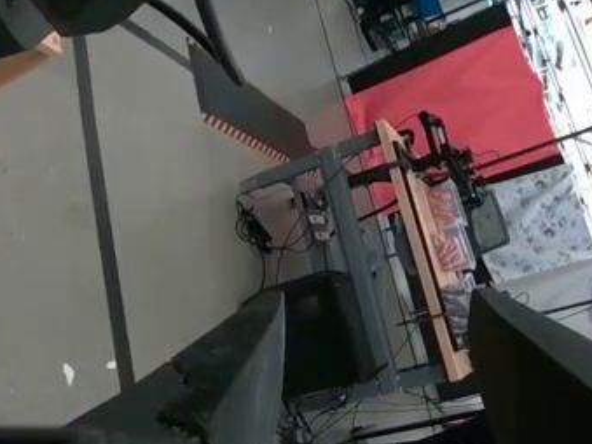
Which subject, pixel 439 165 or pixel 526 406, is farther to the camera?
pixel 439 165

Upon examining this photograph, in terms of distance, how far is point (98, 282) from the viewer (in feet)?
5.94

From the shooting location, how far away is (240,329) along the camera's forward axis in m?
0.09

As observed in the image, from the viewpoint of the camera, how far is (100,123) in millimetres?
2058

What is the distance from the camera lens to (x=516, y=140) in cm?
455.6

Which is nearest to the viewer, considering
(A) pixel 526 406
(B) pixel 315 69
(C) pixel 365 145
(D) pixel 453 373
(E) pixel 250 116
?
(A) pixel 526 406

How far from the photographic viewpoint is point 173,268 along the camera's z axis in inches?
85.89

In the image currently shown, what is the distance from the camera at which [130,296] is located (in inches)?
75.60

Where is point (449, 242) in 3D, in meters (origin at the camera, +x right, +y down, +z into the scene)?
(0.757, 0.099, 2.737)

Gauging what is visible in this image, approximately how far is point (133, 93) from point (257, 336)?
2.37 metres

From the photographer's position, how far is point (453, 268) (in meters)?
2.63

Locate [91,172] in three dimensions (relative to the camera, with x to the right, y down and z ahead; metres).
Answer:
(-0.691, -0.169, 1.943)

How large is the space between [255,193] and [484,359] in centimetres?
288.1

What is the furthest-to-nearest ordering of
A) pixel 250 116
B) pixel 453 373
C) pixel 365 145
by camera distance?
1. pixel 250 116
2. pixel 365 145
3. pixel 453 373

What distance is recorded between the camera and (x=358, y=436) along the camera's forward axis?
2.88 metres

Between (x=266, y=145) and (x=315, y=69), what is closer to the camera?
(x=266, y=145)

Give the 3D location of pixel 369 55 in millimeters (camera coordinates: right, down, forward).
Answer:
(810, -1824, 6119)

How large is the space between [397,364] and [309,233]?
774 millimetres

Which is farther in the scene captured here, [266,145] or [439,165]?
[266,145]

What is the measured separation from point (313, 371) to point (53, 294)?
1.12 m

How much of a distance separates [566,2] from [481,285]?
2.91m

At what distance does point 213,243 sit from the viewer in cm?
249.3

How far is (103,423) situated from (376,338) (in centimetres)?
235.3
